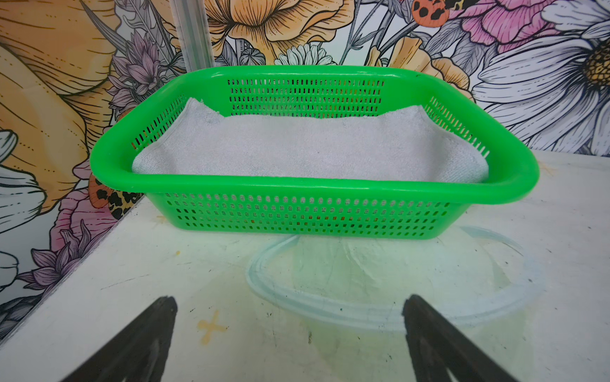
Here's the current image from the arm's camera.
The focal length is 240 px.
Question: If I drew a straight line from the green basket located at (311, 188) to the point at (286, 363), how long would it be?
Answer: I get 12.0 cm.

Question: in the picture how much farther away the light grey towel located at (307, 148) is than the green basket located at (311, 188)
Answer: 13.8 cm, approximately.

Question: Which is farther out, the point at (225, 340) or the point at (451, 356)?
Answer: The farther one is the point at (225, 340).

Question: What's the depth of the table located at (107, 301) in this frame?
Answer: I'd estimate 19.9 cm.

Question: Quick one: depth of the point at (437, 20)?
Answer: Looks like 34.2 cm.

Question: I want to know how far the table located at (107, 301) is from the light grey towel located at (307, 148).
Answer: My estimate is 24.7 cm.

